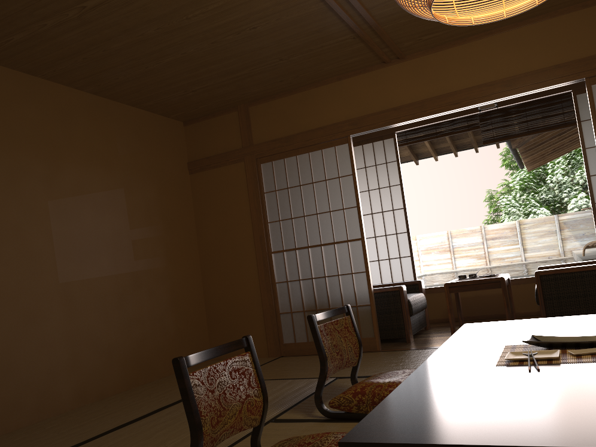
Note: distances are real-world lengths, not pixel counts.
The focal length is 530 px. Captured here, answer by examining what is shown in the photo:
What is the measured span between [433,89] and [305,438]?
11.0ft

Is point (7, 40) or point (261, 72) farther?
point (261, 72)

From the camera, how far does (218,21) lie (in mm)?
3568

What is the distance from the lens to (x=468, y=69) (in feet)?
14.3

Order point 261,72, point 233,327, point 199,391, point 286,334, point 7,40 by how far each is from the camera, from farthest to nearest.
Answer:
point 286,334 > point 233,327 > point 261,72 > point 7,40 > point 199,391

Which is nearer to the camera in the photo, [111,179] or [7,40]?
[7,40]

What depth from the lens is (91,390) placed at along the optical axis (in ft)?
13.2

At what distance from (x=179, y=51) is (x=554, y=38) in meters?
2.85

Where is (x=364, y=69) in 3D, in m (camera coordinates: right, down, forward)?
(0.59, -1.37, 4.75)

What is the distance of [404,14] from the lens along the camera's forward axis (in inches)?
150

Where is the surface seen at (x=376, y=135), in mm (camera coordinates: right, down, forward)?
(951, -1062, 6426)

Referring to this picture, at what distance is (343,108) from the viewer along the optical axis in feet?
15.9

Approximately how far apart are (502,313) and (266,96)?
11.2 ft

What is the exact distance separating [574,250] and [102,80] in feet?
32.6

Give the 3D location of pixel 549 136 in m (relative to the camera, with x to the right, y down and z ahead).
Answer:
(3.73, -1.29, 7.87)

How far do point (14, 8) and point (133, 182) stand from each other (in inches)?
75.8

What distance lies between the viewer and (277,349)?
5057 millimetres

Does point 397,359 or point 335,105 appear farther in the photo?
point 335,105

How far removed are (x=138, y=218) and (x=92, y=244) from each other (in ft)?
1.98

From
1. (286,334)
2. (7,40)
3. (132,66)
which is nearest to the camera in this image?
(7,40)

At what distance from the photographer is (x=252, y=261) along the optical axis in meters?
5.21

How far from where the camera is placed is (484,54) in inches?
169

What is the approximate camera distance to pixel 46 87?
4124 mm
